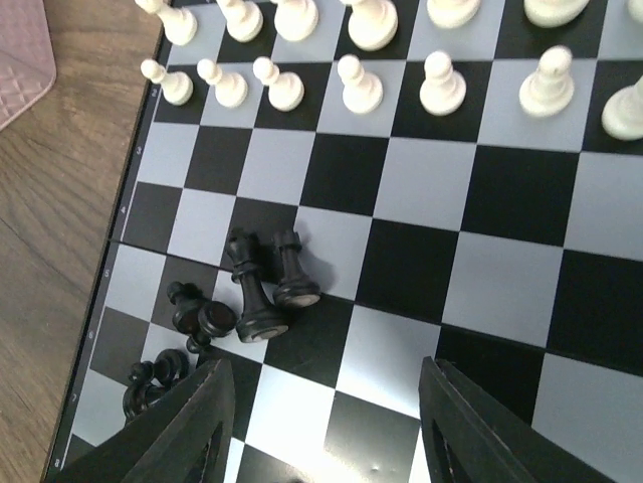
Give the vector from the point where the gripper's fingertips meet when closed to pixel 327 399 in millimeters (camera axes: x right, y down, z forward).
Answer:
(1, 24, 49)

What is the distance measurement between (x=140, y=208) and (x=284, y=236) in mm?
91

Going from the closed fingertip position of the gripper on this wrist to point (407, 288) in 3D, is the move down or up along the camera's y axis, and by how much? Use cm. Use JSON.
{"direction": "up", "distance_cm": 1.8}

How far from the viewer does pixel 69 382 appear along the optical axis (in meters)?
0.196

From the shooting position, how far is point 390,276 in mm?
142

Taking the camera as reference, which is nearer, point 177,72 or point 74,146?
point 177,72

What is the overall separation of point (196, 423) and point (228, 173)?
124mm

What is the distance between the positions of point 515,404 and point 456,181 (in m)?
0.075

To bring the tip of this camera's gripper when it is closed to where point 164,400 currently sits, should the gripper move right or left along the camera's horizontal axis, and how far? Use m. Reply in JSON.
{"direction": "left", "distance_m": 0.030}

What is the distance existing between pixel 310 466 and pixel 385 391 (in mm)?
40

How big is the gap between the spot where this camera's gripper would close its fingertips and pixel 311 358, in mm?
54

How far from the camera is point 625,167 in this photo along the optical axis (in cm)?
11.9

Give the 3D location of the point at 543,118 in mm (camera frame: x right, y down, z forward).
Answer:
(75, -41, 130)

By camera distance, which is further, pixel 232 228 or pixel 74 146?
pixel 74 146

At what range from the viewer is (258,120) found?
17.5 cm

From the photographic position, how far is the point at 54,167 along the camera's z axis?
25.4cm

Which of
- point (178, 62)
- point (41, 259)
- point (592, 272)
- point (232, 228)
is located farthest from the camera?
point (41, 259)

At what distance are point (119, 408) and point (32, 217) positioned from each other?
0.499 feet

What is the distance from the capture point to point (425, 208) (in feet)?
0.462

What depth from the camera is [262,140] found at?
173 millimetres

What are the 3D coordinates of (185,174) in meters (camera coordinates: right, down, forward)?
(-0.064, -0.032, 0.187)

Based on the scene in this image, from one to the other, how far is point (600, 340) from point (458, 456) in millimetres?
71

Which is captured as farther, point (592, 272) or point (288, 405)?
point (288, 405)

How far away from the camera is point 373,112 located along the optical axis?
0.154 metres

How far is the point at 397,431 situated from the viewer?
0.133 m

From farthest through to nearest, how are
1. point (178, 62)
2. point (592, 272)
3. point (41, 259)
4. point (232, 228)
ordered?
point (41, 259) > point (178, 62) > point (232, 228) > point (592, 272)

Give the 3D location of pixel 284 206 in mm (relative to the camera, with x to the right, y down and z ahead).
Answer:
(-14, -14, 163)
